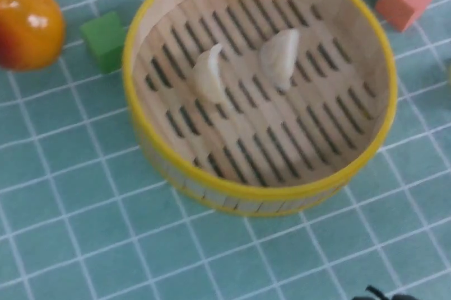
- Measure the white dumpling located at column 279, row 49 for me, longest side. Measure in metres. Digits only.
= 0.049
- Find the true width of the white dumpling located at column 279, row 49. Measure in metres. Digits only.
= 0.034
- Estimate how far from the lens the small green cube is. Measure in metres. Digits only.
= 0.452
- The small green cube located at column 102, row 31 to the white dumpling located at column 279, row 49, how far? Measure in metres. Digits only.
= 0.158
